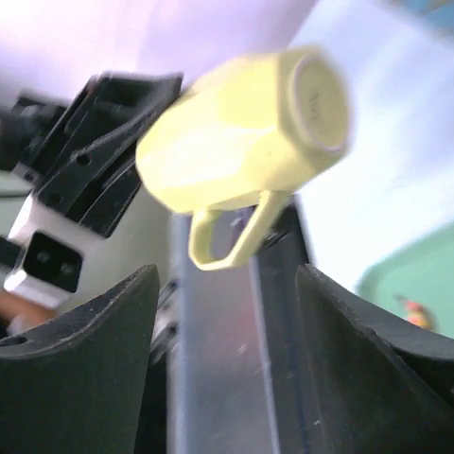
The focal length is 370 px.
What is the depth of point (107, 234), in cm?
26.5
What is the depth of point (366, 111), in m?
0.464
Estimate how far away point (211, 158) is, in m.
0.187
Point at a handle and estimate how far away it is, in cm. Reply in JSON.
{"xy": [273, 202], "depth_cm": 19.1}
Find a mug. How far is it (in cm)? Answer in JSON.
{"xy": [260, 125], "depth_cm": 16.3}
